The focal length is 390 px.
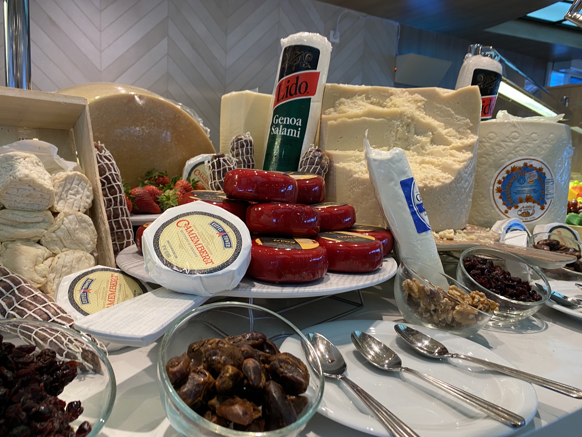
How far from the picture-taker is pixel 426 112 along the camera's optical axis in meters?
1.22

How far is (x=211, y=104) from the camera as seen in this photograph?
2.99 m

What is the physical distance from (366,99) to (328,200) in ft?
1.12

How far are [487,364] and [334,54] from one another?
11.3ft

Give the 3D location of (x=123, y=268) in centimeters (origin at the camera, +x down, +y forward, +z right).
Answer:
(9, 72, -31)

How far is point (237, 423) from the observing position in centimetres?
40

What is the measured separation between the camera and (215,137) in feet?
10.0

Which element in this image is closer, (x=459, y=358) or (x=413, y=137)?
(x=459, y=358)

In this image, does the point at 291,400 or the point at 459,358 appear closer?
the point at 291,400

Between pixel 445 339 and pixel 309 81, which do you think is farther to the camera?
pixel 309 81

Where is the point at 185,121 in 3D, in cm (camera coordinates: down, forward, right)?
(-33, 131, -35)

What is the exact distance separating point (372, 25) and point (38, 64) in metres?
2.87

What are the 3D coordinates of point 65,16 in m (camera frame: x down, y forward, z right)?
(-1.21, 2.32, -1.35)

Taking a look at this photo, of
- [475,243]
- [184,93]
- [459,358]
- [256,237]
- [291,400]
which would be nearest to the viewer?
[291,400]

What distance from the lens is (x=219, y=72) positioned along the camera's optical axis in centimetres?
299

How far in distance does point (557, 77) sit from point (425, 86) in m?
2.10

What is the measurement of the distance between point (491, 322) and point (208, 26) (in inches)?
111

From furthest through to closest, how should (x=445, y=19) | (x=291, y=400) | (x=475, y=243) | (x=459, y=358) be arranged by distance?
(x=445, y=19)
(x=475, y=243)
(x=459, y=358)
(x=291, y=400)

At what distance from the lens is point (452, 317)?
0.73 meters

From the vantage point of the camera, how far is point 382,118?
1.20 meters

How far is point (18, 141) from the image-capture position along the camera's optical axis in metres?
0.82

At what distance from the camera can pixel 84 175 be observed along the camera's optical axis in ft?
2.73

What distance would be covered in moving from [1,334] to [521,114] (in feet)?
7.40
